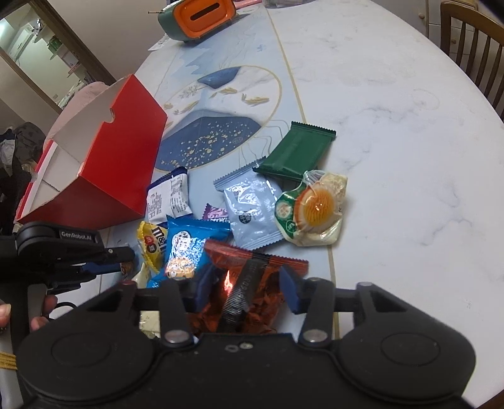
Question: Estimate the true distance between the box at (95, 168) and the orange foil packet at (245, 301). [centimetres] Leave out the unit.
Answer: 21.1

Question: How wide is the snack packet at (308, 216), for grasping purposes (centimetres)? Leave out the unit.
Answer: 5.3

